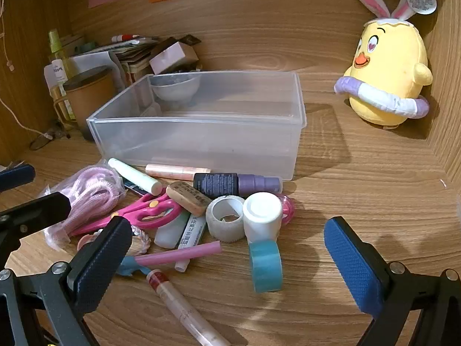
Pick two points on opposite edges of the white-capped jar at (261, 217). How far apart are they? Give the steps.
Physical span ≈ 2.8 cm
Endpoints: (243, 219), (282, 215)
Span in pixels = sqrt((282 - 243)^2 + (219 - 215)^2) = 39 px
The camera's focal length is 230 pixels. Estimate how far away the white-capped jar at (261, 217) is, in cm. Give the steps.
Depth = focal length * physical span / span in pixels = 230 * 2.8 / 39 = 16.5 cm
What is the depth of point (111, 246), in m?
0.083
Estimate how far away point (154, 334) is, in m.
0.124
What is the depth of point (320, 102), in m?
0.395
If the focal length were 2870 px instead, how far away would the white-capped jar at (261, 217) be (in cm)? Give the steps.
Depth = focal length * physical span / span in pixels = 2870 * 2.8 / 39 = 206.1 cm
